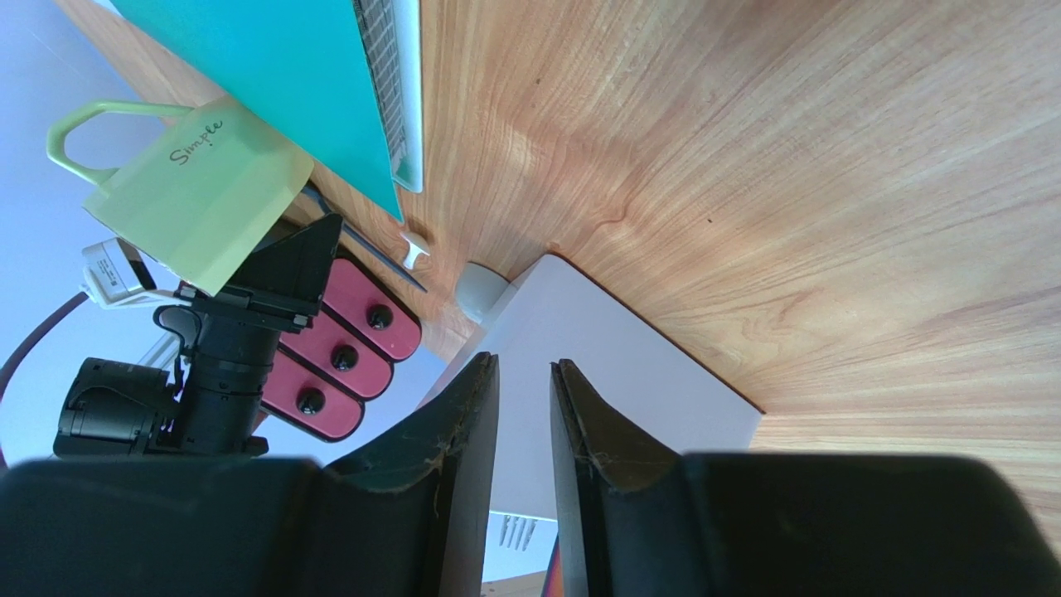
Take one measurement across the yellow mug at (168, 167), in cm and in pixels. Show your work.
Actual size ≈ 9.8 cm
Edge pixels: (118, 236), (220, 98)
Size in the image = √((220 - 118)² + (236 - 98)²) = 172 px
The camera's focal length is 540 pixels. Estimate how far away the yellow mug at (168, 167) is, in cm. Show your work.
Depth = focal length · actual size / size in the image = 540 · 9.8 / 172 = 30.8 cm
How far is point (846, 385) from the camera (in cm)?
20.5
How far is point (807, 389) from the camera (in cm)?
22.7
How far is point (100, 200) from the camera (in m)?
0.286
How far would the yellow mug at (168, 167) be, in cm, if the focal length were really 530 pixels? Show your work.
Depth = focal length · actual size / size in the image = 530 · 9.8 / 172 = 30.2 cm
